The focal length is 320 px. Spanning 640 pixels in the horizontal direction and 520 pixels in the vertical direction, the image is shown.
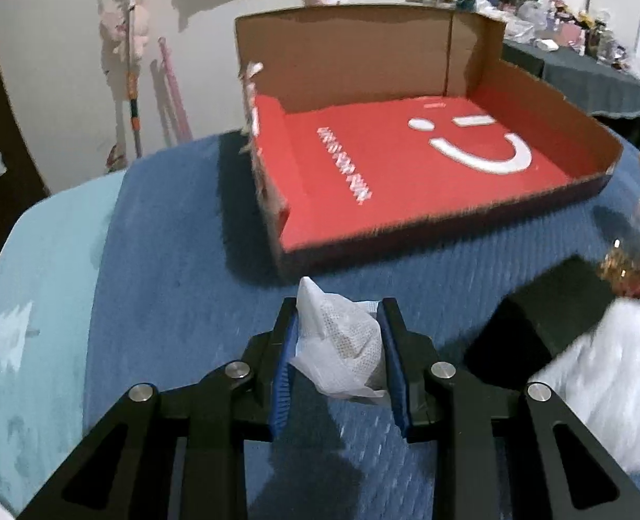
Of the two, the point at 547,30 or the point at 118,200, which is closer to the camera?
the point at 118,200

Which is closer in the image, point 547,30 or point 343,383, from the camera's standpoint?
point 343,383

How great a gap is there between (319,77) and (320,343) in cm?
35.4

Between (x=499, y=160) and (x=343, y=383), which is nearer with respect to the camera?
(x=343, y=383)

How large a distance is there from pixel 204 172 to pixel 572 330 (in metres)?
0.326

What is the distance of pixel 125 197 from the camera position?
0.967ft

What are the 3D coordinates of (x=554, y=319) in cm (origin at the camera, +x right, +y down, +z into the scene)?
(10.4, 3.0, 11.5)

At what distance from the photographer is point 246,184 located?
0.289 m

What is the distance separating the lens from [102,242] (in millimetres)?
262

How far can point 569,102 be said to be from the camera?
0.843ft

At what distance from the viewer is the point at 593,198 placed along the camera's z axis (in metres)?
0.259

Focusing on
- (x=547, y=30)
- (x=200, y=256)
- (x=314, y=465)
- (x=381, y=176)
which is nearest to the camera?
(x=314, y=465)

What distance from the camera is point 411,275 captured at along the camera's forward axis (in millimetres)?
215

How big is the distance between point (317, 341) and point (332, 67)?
0.358 meters

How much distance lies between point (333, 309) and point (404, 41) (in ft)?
1.266

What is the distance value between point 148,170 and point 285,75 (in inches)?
7.77

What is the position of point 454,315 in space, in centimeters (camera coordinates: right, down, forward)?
(8.6, 3.7, 19.3)

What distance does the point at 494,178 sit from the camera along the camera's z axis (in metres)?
0.278

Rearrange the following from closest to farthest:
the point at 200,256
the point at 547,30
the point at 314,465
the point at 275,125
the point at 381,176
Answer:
the point at 314,465 < the point at 200,256 < the point at 381,176 < the point at 275,125 < the point at 547,30

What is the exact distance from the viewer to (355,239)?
0.191 m

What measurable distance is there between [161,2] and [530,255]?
127.1cm

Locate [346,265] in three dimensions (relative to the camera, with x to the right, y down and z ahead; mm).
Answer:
(18, 4, 219)

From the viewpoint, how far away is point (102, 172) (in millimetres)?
1166
